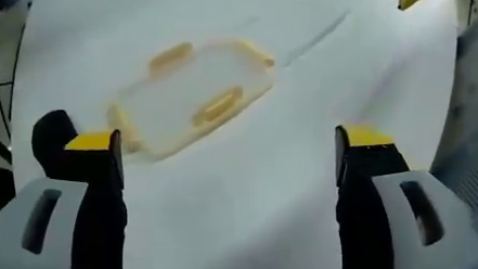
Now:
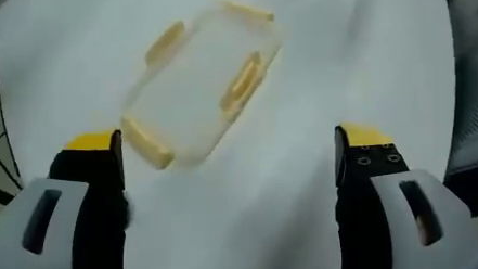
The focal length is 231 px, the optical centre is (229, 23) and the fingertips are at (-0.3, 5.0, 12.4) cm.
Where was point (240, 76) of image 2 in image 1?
[215, 102]
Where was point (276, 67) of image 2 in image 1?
[259, 105]
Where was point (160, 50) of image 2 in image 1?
[165, 62]
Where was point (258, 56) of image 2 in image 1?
[240, 91]
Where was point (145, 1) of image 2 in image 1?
[170, 18]
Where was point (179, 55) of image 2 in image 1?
[179, 72]
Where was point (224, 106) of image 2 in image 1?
[195, 122]
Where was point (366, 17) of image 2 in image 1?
[364, 80]
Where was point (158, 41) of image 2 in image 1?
[165, 54]
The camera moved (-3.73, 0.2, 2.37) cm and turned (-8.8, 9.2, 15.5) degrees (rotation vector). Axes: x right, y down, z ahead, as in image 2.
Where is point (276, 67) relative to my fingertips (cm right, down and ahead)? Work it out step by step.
Same point in image 1: (259, 105)
Lens distortion: small
Corrected for the turn = (259, 105) rotated by (8.8, -9.2, -15.5) degrees = (237, 61)
Disparity in x = 237 - 276 = -39 px
Pixels from centre = 237 - 229 = 8 px
Depth = (focal length * move right - pixels from centre * move ahead) / disparity = (231 * (-3.73) - 8 * 2.37) / (-39) = (-861.63 - 18.96) / (-39) = -880.59 / (-39) = 22.6 cm
Right of the camera ≈ 4.8 cm
Down from the camera ≈ 4.5 cm
From the fingertips = (right, down, depth) - fingertips = (4.8, 4.5, 22.6) - (-0.3, 5.0, 12.4) = (5.1, -0.5, 10.2) cm
Between the fingers? no
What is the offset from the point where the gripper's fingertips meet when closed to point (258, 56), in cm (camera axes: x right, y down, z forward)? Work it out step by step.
Same point in image 1: (240, 91)
Lens distortion: small
Corrected for the turn = (240, 91) rotated by (8.8, -9.2, -15.5) degrees = (216, 54)
Disparity in x = 216 - 258 = -42 px
Pixels from centre = 216 - 229 = -13 px
Depth = (focal length * move right - pixels from centre * move ahead) / disparity = (231 * (-3.73) - (-13) * 2.37) / (-42) = (-861.63 - (-30.81)) / (-42) = -830.82 / (-42) = 19.8 cm
Right of the camera = (x - centre x) * depth / focal length = (258 - 229) * 19.8 / 231 = 2.5 cm
Down from the camera = (y - centre y) * depth / focal length = (56 - 23) * 19.8 / 231 = 2.8 cm
From the fingertips = (right, down, depth) - fingertips = (2.5, 2.8, 19.8) - (-0.3, 5.0, 12.4) = (2.8, -2.2, 7.4) cm
Between the fingers? no
